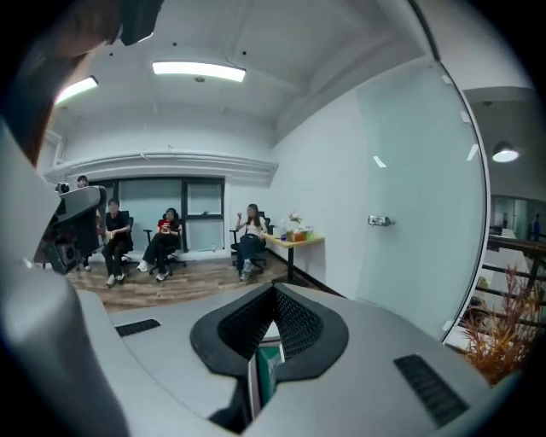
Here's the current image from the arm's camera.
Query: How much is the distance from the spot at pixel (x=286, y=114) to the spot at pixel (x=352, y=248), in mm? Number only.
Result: 2891
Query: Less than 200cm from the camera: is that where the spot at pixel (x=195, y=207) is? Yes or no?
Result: No
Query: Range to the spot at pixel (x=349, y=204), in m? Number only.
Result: 1.333
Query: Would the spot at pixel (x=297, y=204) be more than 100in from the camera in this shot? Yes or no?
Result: No
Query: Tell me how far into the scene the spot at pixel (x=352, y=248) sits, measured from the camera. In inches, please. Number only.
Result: 51.8
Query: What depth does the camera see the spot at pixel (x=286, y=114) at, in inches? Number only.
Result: 94.1
